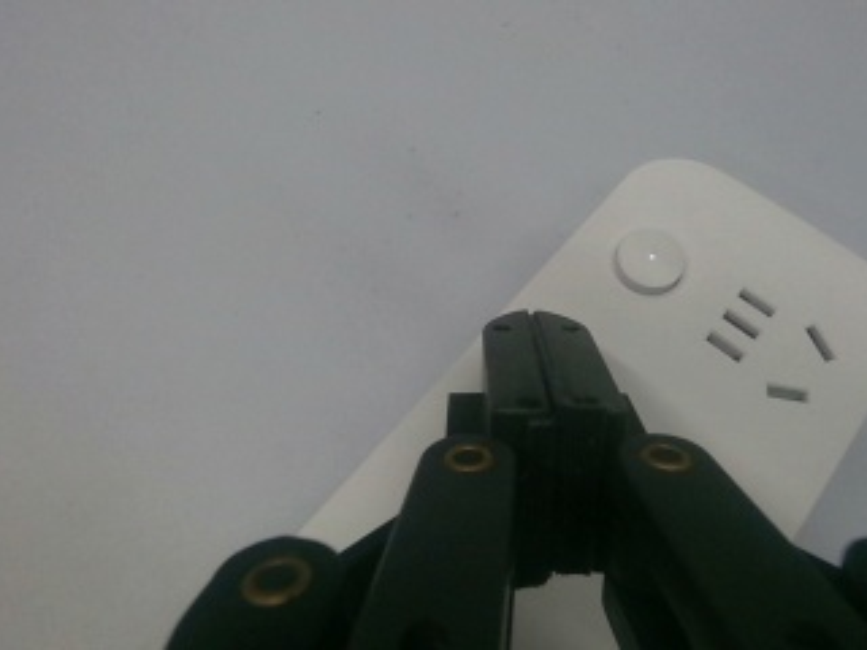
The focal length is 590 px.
The gripper's maximum opening is 1 in. Is the round button narrow enough to go between the fingers? Return a boolean.
Answer:
true
To sit in the horizontal centre of the image, should the strip move right or left?
Answer:
left
Considering the location of the round button at <651, 258>, what displacement along the camera's left/right, up/down and forward/back would the strip at <757, 353> need to reach it? Report lengths in inches.
Answer:
0.7 in left, 0.8 in up and 0.3 in forward
